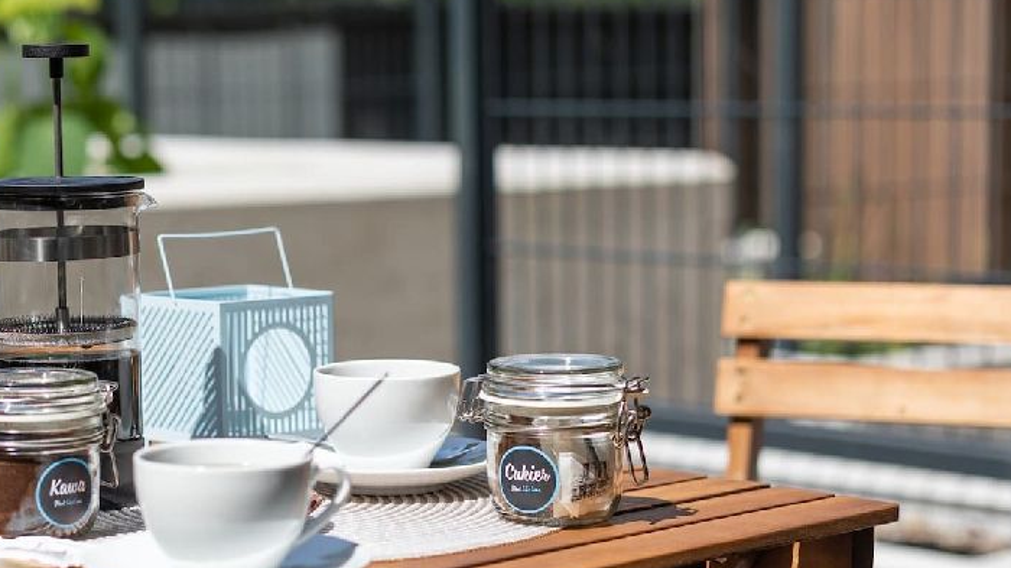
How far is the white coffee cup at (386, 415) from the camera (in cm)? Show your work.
Edge pixels: (316, 412), (457, 412)
Physical span ≈ 12.0 cm
Span in the image = 457 − 316 = 141 px
Focal length ≈ 2320 px
Depth = focal length × physical span / span in the image = 2320 × 12.0 / 141 = 197.4 cm
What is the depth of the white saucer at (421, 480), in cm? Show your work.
Edge pixels: (353, 492), (486, 445)
Physical span ≈ 12.0 cm
Span in the image = √((486 − 353)² + (492 − 445)²) = 141 px
Depth = focal length × physical span / span in the image = 2320 × 12.0 / 141 = 197.4 cm
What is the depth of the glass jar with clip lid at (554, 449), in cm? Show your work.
Edge pixels: (460, 415), (650, 415)
Physical span ≈ 15.3 cm
Span in the image = 650 − 460 = 190 px
Depth = focal length × physical span / span in the image = 2320 × 15.3 / 190 = 186.8 cm
